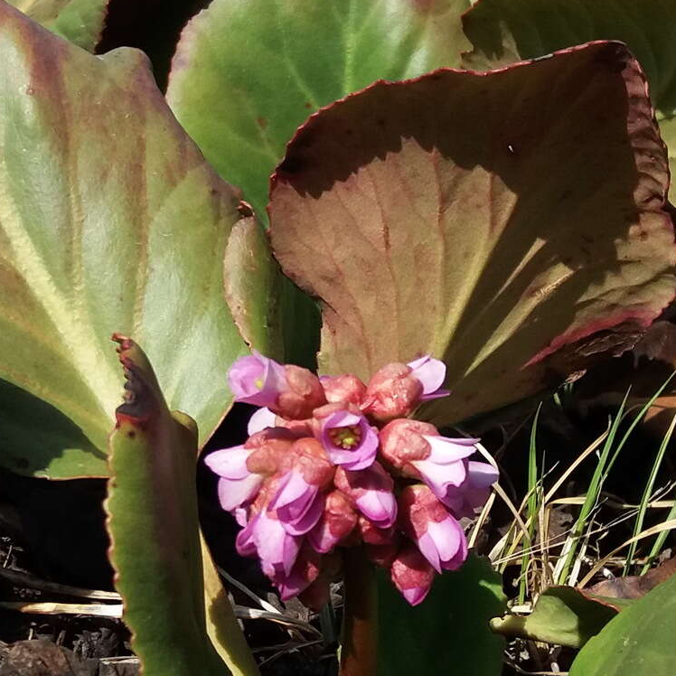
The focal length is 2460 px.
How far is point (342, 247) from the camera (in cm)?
56.3
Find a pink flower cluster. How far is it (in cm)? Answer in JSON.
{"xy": [348, 474], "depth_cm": 51.6}
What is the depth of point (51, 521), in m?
0.627
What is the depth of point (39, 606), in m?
0.618
